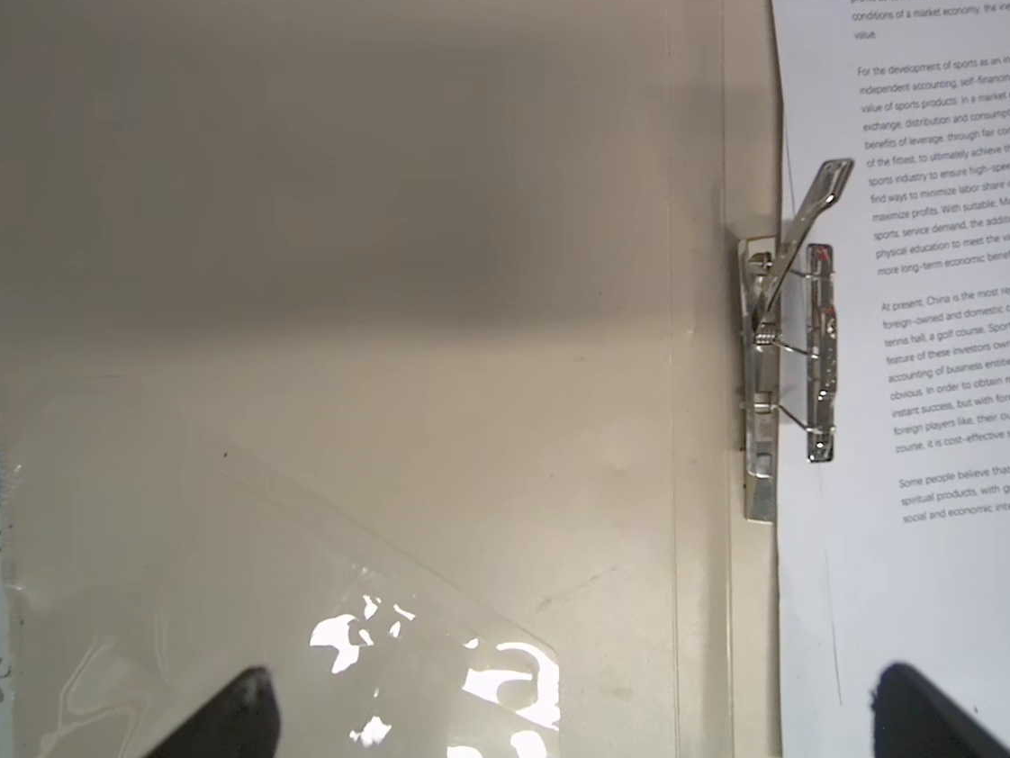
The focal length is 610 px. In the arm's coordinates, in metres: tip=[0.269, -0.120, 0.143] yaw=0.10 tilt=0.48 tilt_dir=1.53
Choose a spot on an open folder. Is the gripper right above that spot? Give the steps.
Open folder: pixel (365, 236)
Where the gripper would land: (541, 507)
Error right in the picture ≈ -0.063 m
Error up in the picture ≈ 0.093 m
Picture right, in the arm's axes = (cos(yaw), sin(yaw)) = (cos(0.10), sin(0.10)) = (0.995, 0.100)
Picture up, in the arm's axes = (-sin(yaw), cos(yaw)) = (-0.100, 0.995)
Move = error right × picture right + error up × picture up = -0.063 × (0.995, 0.100) + 0.093 × (-0.100, 0.995) = (-0.072, 0.086) m
Goal = tip + move = (0.269, -0.120) + (-0.072, 0.086) = (0.197, -0.034) m
Distance to move = √((-0.072)² + 0.086²) = 0.112 m
Lined up (within 0.02 m)? 0.112 ≥ 0.02, so no
